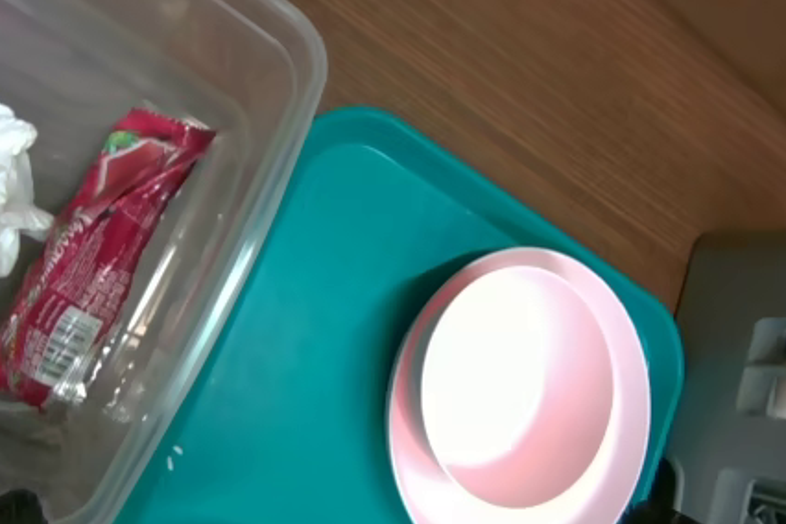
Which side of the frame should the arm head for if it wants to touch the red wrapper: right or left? left
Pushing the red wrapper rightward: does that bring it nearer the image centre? yes
